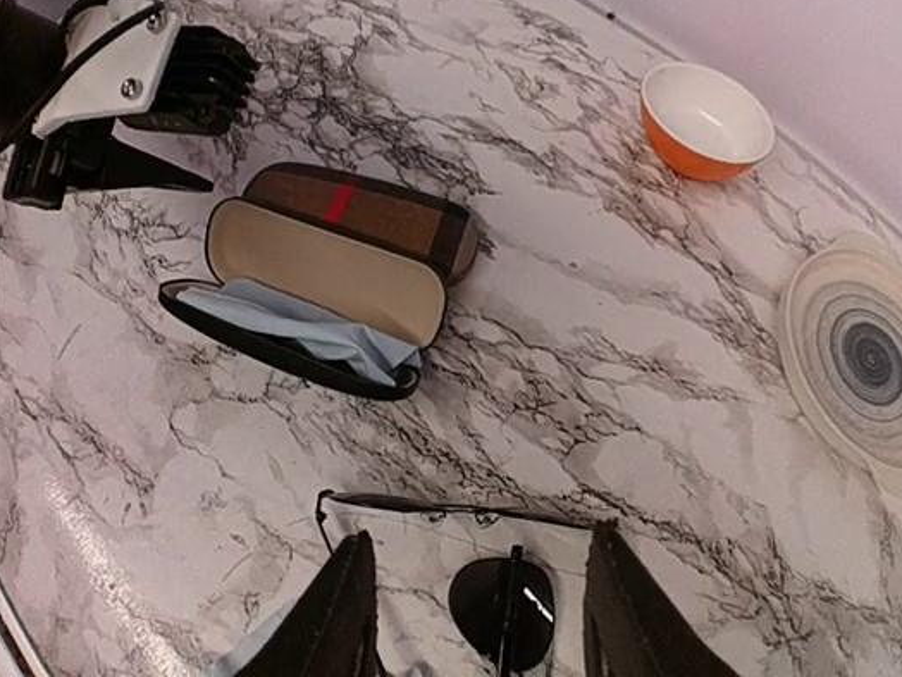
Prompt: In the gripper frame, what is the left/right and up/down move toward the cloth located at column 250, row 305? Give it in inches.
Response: left 4.7in, down 2.6in

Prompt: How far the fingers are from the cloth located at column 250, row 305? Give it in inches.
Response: 9.5in

